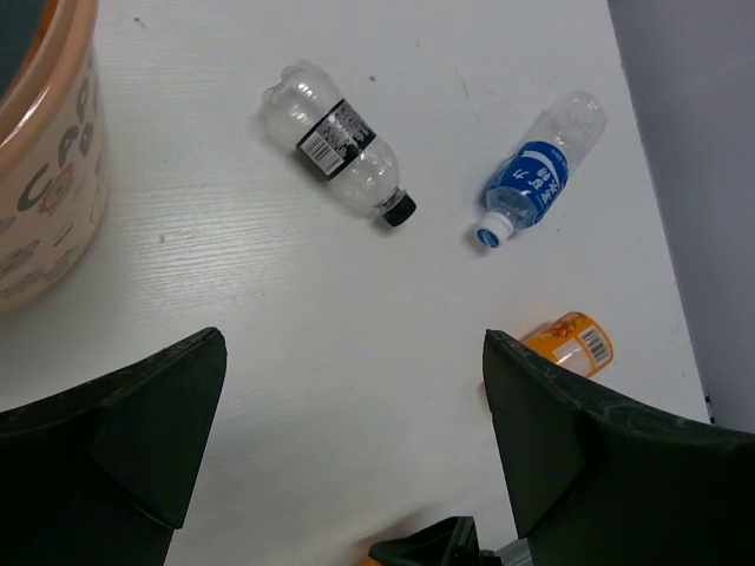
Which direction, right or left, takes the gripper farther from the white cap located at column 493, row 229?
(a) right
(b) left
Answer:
(b) left
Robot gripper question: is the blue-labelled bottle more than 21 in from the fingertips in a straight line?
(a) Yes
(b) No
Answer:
(b) No
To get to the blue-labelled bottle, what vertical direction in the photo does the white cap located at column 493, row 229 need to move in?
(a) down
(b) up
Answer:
(b) up
